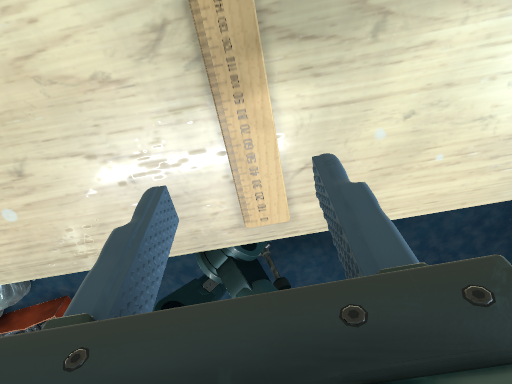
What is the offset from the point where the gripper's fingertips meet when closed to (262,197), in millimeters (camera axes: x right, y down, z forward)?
(11, 5, 84)

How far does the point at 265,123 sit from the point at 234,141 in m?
0.02

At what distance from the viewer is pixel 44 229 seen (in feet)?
0.82

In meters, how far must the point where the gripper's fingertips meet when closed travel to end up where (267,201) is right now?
0.09

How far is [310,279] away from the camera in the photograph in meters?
1.37

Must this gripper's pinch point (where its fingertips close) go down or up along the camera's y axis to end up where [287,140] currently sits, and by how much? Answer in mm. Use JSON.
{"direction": "up", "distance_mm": 33}

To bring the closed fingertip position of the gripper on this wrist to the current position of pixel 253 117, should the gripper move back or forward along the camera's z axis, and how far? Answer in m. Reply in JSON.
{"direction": "forward", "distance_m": 0.055}

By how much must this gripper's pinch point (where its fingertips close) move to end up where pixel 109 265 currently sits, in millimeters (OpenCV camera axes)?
(-40, 24, -48)

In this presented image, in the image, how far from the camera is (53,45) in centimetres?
18.7

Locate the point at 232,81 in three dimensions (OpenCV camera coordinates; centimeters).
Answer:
(-1.4, -6.5, 19.7)

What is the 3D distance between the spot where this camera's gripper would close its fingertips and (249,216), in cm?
9.4

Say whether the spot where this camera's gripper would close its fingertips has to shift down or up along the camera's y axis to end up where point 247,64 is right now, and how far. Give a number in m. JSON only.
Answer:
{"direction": "up", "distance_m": 0.072}

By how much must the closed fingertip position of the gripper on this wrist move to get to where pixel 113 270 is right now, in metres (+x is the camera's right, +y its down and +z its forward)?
(-0.037, 0.025, -0.051)

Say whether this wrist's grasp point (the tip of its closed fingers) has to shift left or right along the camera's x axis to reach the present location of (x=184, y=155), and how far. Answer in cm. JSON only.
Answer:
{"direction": "left", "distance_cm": 4.1}

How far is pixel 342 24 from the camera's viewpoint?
0.19 meters

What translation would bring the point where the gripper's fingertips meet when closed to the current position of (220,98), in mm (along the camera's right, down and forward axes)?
(-15, -55, 49)

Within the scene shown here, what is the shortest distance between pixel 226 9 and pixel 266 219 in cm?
13.8

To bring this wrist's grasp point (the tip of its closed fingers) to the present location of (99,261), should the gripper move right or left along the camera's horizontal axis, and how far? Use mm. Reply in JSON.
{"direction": "left", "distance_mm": 45}

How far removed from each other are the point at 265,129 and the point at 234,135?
0.066 ft

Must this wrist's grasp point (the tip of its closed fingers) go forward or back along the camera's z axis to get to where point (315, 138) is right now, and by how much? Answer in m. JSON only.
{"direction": "forward", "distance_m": 0.067}
